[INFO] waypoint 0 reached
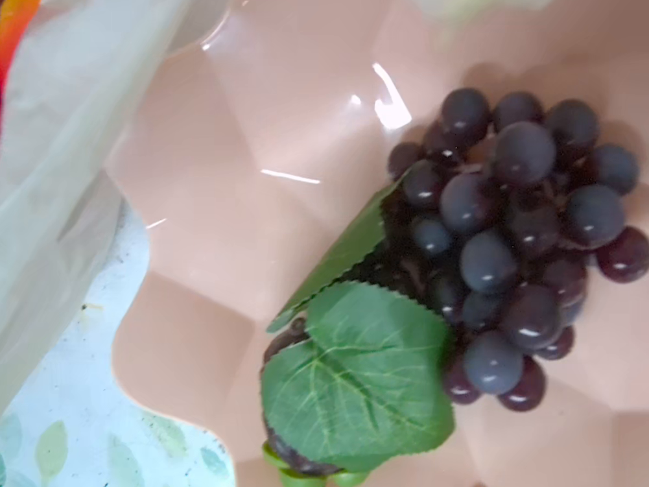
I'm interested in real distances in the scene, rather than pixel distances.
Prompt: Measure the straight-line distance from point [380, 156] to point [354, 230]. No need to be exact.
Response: 45 mm

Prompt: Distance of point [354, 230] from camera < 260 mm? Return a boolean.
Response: True

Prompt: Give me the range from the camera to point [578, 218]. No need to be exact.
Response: 115 mm

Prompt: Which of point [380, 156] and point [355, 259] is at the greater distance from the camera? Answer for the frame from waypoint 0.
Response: Point [380, 156]

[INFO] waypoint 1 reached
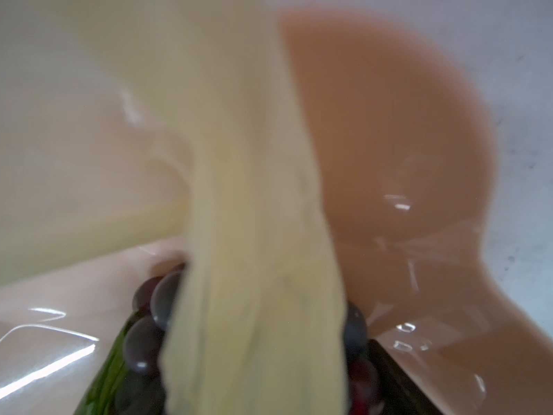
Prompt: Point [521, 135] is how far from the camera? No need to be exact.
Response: 81 mm

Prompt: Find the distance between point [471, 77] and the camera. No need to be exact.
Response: 77 mm

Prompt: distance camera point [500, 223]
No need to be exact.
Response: 91 mm

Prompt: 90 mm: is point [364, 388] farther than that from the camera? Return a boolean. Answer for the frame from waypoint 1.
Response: False

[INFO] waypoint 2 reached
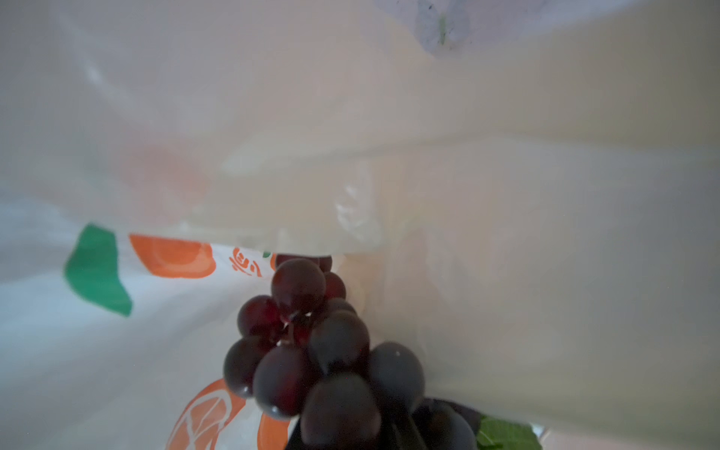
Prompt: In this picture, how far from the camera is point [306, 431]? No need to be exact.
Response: 62 mm

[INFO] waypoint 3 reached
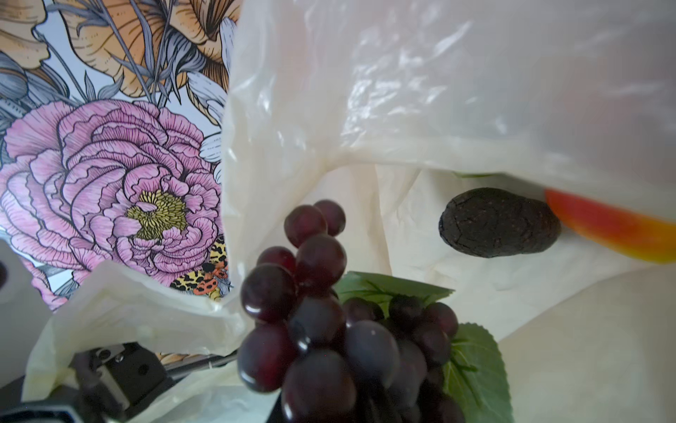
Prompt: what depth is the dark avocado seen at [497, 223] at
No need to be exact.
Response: 178 mm

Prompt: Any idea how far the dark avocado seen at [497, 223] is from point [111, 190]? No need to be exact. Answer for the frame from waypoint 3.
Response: 533 mm

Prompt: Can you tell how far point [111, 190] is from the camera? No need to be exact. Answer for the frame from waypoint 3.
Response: 389 mm

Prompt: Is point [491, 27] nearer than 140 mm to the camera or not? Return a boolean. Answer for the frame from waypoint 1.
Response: True

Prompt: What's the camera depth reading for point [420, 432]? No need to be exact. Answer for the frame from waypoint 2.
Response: 74 mm

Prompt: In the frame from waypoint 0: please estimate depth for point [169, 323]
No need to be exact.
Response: 206 mm

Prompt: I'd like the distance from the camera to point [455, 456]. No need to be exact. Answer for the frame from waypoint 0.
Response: 188 mm

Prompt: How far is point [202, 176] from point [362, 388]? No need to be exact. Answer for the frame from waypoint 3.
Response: 470 mm

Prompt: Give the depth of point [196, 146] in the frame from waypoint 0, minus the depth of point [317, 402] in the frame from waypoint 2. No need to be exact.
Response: 124 mm

